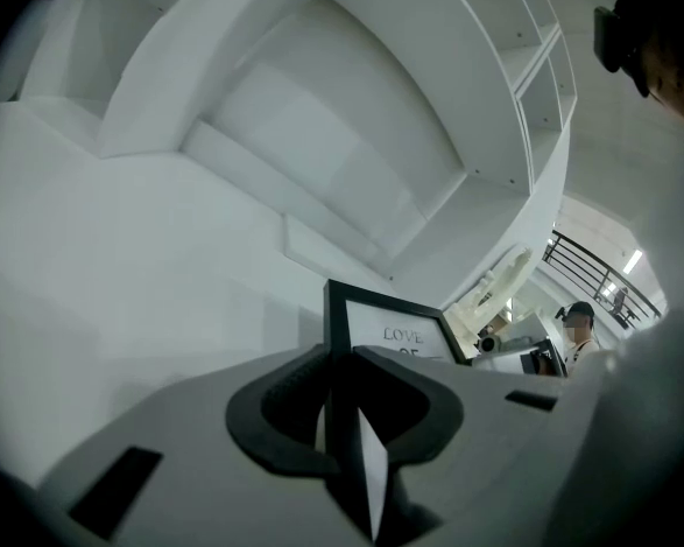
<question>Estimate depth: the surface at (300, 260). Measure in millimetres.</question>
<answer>276 millimetres</answer>
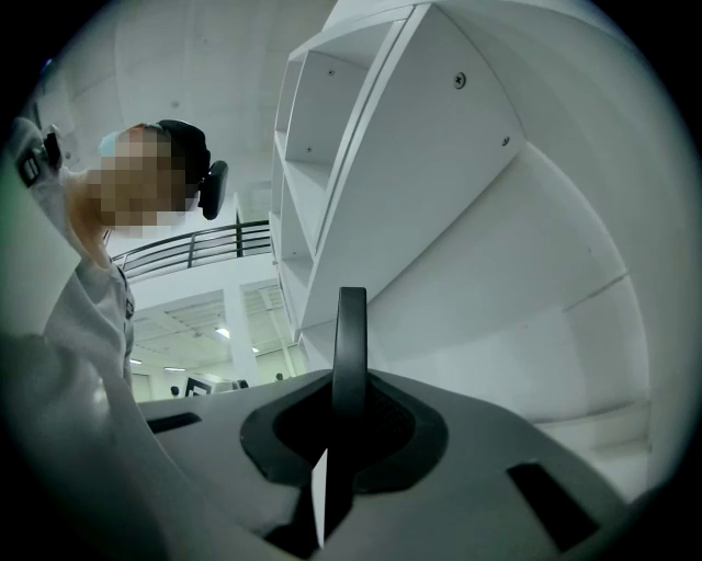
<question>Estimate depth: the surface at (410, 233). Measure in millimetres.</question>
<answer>258 millimetres</answer>
